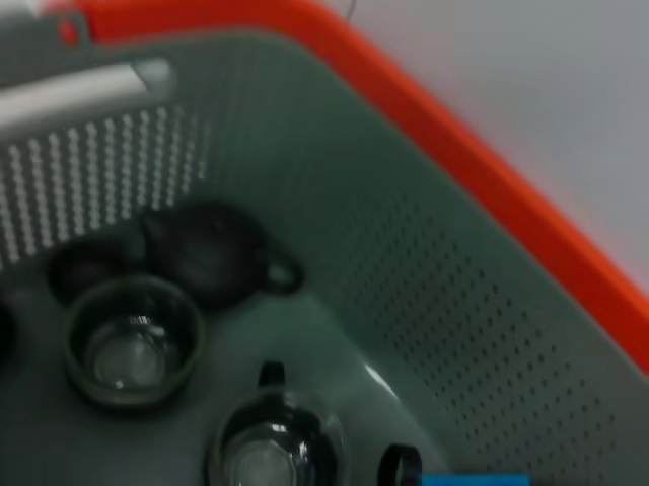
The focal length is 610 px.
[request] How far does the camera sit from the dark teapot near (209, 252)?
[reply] 395 mm
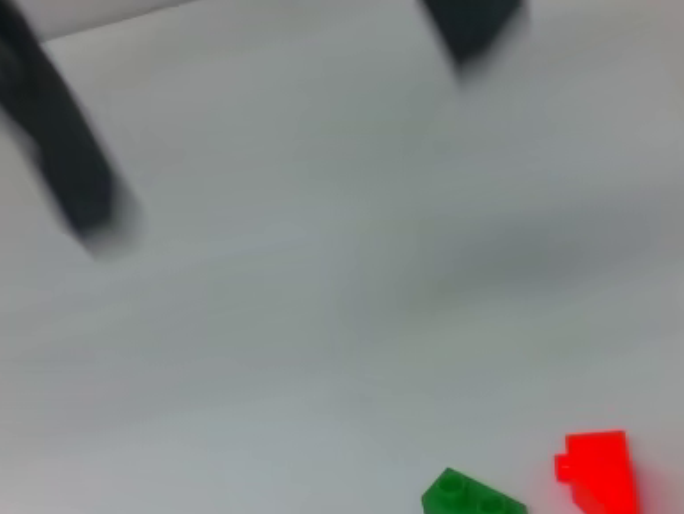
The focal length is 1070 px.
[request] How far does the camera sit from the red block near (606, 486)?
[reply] 327 mm
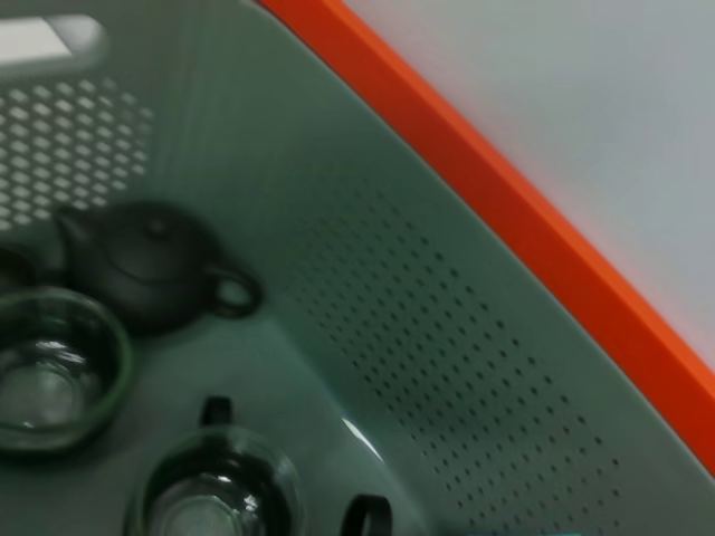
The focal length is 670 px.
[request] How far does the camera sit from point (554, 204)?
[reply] 268 mm
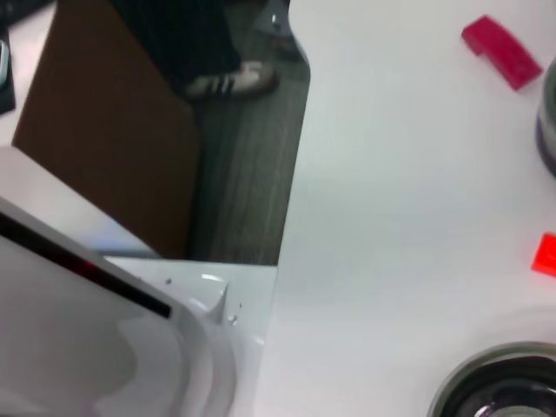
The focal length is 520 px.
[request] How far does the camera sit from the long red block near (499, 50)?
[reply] 289 mm
